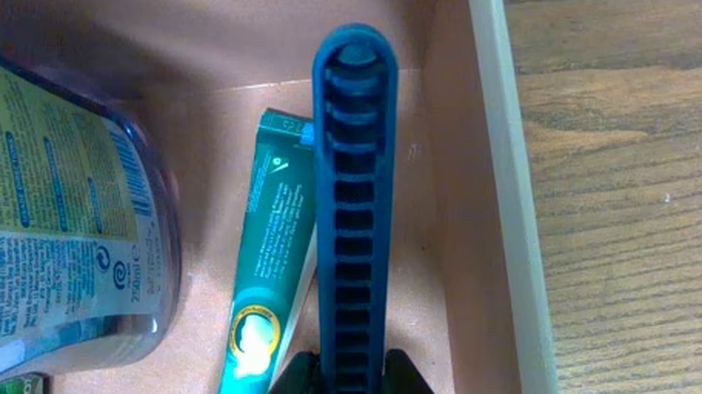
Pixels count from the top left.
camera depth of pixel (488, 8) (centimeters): 7.6
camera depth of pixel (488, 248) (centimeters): 8.4
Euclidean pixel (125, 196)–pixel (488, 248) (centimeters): 9.6
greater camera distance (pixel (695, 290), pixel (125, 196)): pixel (695, 290)
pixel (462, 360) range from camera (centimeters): 14.1
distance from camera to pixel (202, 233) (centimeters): 16.3
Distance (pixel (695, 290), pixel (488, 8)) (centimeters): 12.8
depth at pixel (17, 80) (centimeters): 10.3
